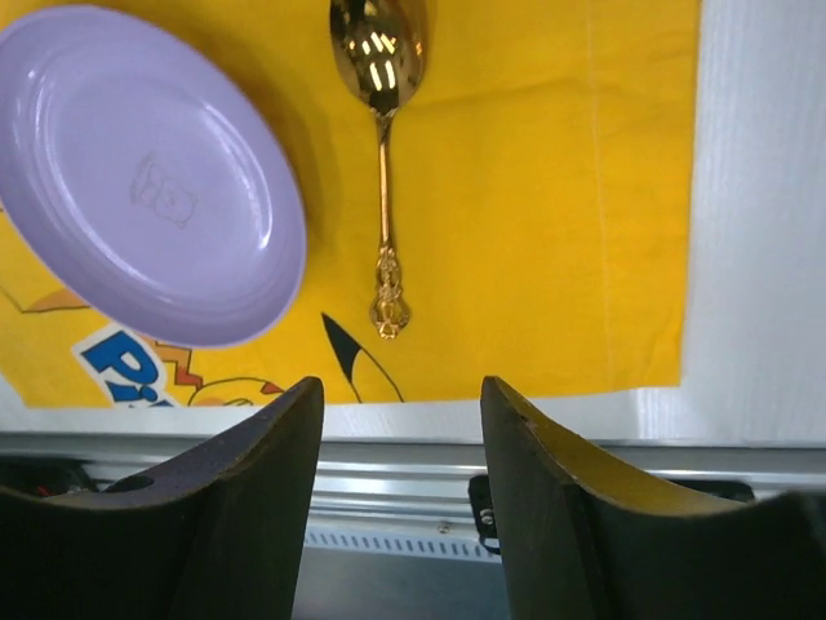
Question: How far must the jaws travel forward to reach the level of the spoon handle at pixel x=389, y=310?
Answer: 12.6 centimeters

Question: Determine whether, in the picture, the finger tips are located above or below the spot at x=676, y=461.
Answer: above

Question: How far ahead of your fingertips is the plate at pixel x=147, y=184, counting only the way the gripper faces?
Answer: 17.4 centimeters

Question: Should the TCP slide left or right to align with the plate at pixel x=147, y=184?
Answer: left

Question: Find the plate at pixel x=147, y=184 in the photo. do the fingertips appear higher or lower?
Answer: lower

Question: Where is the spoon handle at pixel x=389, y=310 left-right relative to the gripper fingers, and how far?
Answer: left: 1.1 centimeters

